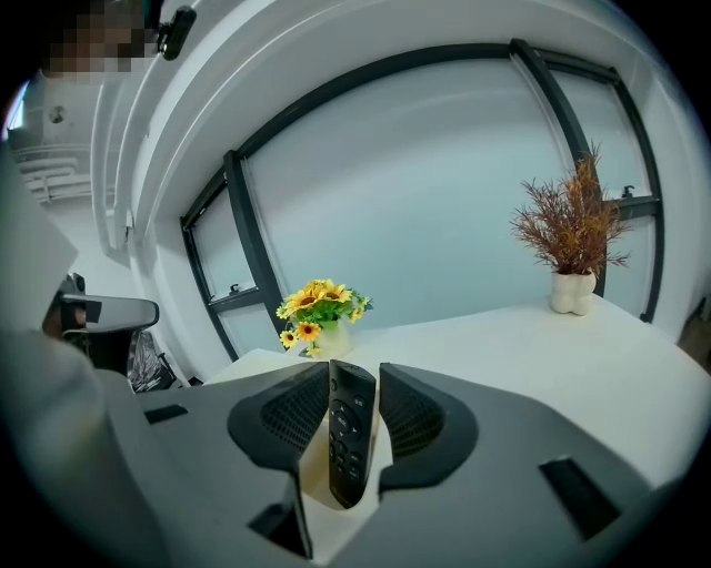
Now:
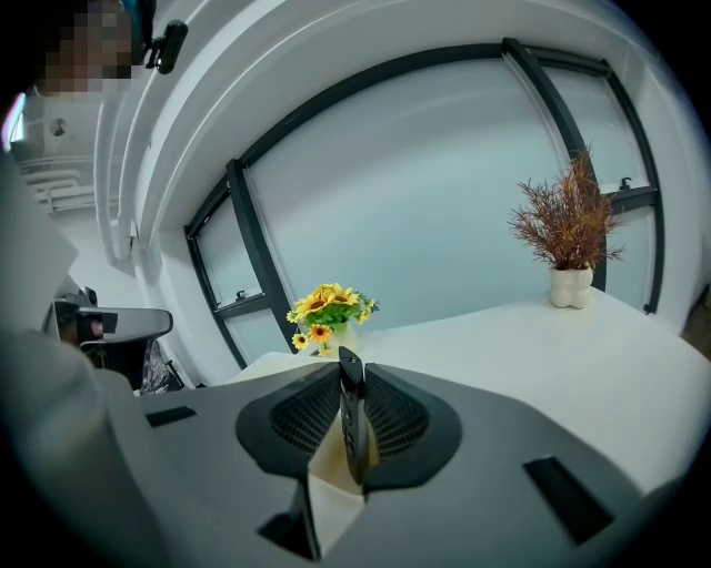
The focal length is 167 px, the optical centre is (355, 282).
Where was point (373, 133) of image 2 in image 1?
[375, 128]
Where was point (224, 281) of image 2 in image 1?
[219, 274]
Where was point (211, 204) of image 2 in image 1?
[208, 195]
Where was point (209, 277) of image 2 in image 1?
[203, 270]
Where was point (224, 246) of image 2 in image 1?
[220, 239]
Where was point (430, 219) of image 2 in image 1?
[429, 217]
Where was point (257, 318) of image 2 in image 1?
[250, 313]
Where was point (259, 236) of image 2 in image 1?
[254, 229]
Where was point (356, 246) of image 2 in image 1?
[352, 243]
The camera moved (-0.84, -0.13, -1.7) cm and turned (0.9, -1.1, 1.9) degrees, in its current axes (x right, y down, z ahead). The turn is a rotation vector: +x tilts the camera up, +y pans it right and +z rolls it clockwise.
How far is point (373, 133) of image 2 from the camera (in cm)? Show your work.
Match in image 1: (375, 128)
Lens distortion: too large to triangulate
Depth: about 58.1 cm
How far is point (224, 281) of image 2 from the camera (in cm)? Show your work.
Match in image 1: (219, 274)
Lens distortion: too large to triangulate
Depth: about 115.7 cm
